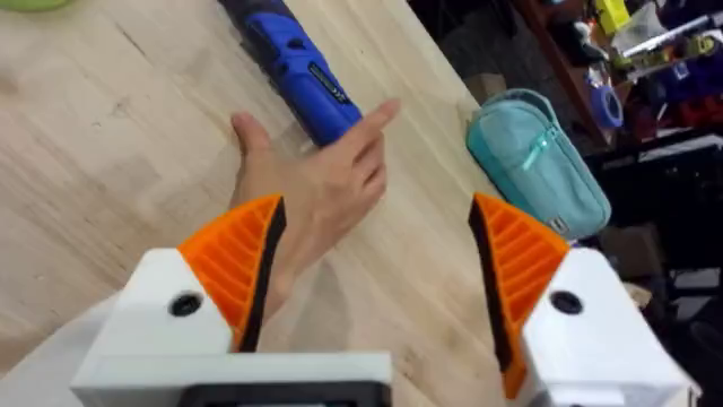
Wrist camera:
### Depth difference? the spot at <470, 353> vs. the spot at <125, 390>.
[A] 309 mm
[B] 219 mm
[A] 309 mm

### Depth difference? the spot at <411, 317> vs. the spot at <554, 381>.
[A] 2360 mm
[B] 1079 mm
[C] 493 mm
[D] 225 mm
[D] 225 mm

### Depth difference? the spot at <8, 267> vs. the spot at <531, 276>.
[A] 56 mm
[B] 254 mm
[C] 119 mm
[D] 26 mm
[D] 26 mm

### Tell me the distance from the viewpoint to the spot at <646, 360>.
[A] 47 mm
[B] 94 mm
[B] 94 mm

### Distance between the spot at <470, 353> and the spot at <411, 317> please
[A] 68 mm
[B] 128 mm
[B] 128 mm

### The spot at <125, 390> and the spot at <646, 360>: distance?
[A] 76 mm
[B] 121 mm
[C] 30 mm
[D] 48 mm
[B] 121 mm

### Using depth, how far is the spot at <554, 381> from the spot at <8, 267>?
[A] 119 mm
[B] 182 mm
[B] 182 mm

